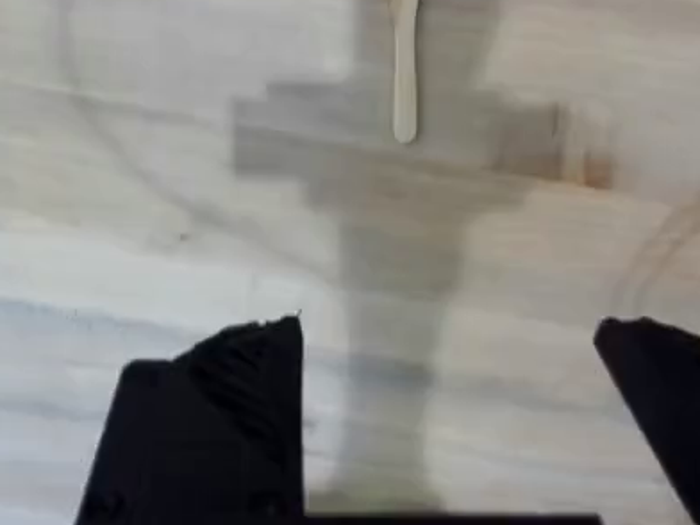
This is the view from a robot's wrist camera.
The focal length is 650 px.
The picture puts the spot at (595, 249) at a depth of 0.42 m.
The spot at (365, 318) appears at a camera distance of 0.43 m.
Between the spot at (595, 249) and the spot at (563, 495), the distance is 0.20 m.
